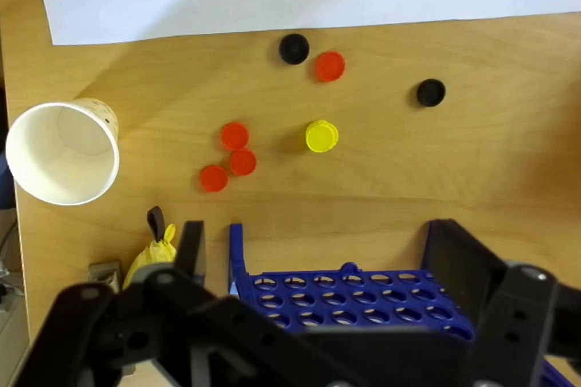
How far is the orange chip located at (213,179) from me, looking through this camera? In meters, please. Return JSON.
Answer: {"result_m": 0.486}
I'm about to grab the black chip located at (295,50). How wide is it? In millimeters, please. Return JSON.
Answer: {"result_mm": 32}
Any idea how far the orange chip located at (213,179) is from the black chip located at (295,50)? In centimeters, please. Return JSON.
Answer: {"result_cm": 16.8}
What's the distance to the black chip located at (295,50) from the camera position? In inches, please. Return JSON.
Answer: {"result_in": 17.4}
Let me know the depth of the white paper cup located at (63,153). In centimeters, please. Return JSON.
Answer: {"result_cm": 44.2}
